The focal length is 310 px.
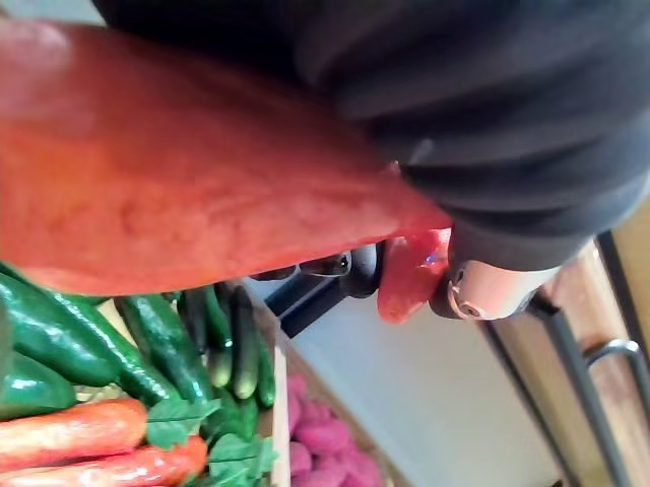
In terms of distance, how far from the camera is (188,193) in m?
0.086

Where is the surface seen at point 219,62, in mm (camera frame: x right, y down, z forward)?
(-25, -43, 68)

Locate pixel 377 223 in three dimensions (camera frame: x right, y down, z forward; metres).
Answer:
(0.015, -0.010, 0.098)

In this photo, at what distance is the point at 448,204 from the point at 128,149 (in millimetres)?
78

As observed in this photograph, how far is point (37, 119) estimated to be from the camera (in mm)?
64

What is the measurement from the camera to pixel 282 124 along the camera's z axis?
0.076 m

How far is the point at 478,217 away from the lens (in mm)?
79

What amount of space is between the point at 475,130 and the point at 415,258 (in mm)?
85

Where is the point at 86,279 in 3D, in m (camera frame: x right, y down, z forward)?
(-0.064, 0.006, 0.082)

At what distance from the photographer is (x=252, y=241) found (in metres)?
0.091

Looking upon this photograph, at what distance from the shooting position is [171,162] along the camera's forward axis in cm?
7.5

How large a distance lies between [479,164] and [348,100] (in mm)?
31

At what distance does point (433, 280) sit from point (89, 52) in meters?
0.133

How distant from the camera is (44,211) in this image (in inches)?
2.72

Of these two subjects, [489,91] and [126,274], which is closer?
[489,91]

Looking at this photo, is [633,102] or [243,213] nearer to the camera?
[633,102]

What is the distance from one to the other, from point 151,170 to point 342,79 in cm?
5.0

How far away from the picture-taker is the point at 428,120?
62mm

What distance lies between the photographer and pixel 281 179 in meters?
0.084

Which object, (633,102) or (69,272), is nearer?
(633,102)

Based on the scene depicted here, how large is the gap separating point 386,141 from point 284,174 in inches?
1.13
